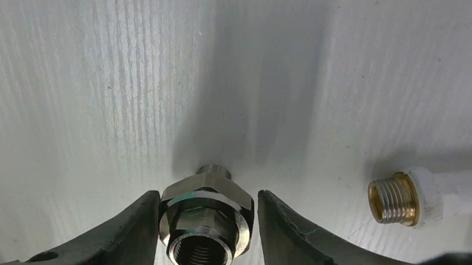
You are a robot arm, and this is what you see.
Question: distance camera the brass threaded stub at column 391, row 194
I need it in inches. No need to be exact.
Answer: 5

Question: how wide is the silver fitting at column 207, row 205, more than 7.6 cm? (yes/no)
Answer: no

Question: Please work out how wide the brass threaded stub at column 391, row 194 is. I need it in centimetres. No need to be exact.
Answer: 2

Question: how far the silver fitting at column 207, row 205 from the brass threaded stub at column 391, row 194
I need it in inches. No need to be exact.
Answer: 3

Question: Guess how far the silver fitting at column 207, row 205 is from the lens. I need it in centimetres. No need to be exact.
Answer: 12

